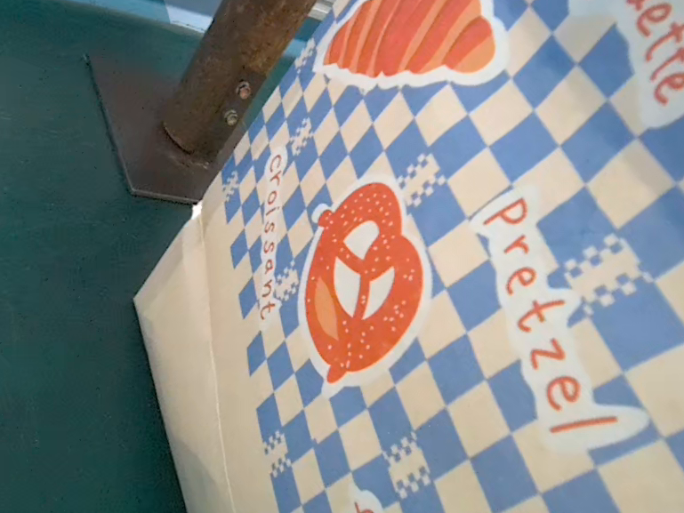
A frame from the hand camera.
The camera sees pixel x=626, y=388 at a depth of 129 mm.
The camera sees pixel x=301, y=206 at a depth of 210 mm.
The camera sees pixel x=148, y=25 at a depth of 498 mm.
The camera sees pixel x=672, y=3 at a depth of 135 mm.
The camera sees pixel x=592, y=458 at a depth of 131 mm.
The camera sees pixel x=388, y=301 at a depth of 175 mm.
